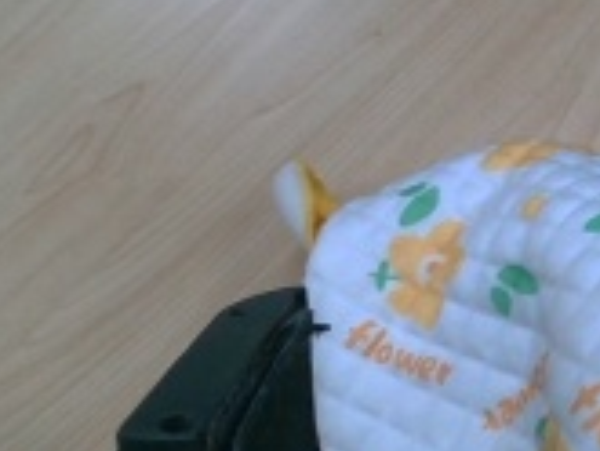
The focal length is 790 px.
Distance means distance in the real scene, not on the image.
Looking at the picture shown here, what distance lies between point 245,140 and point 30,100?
0.305ft

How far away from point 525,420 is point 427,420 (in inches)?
1.05

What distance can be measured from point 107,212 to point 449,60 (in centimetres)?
13.9

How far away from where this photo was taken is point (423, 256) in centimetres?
20.1

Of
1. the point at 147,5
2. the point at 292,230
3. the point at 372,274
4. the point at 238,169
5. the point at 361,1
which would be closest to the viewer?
the point at 372,274

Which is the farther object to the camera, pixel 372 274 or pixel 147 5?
pixel 147 5

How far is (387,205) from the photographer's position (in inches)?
8.42

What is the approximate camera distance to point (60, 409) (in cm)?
27.1

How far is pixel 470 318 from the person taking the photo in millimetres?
183

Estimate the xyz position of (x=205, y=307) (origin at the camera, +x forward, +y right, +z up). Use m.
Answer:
(0.276, -0.030, -0.028)

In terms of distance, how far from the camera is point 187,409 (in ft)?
0.247

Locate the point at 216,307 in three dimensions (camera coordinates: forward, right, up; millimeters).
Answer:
(275, -27, -28)

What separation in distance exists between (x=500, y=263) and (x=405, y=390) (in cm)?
3.9

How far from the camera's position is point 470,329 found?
182mm

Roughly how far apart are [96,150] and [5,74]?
0.061m

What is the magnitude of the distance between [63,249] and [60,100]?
6.9cm

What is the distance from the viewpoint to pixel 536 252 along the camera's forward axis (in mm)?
169

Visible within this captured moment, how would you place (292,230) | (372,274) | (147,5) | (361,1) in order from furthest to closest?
(147,5) → (361,1) → (292,230) → (372,274)

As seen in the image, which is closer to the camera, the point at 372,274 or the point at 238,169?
the point at 372,274

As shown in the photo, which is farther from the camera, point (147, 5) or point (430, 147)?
point (147, 5)

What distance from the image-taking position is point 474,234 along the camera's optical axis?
0.193 metres

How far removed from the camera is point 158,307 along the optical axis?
0.922ft

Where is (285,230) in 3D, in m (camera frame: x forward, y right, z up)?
(0.284, -0.004, -0.002)
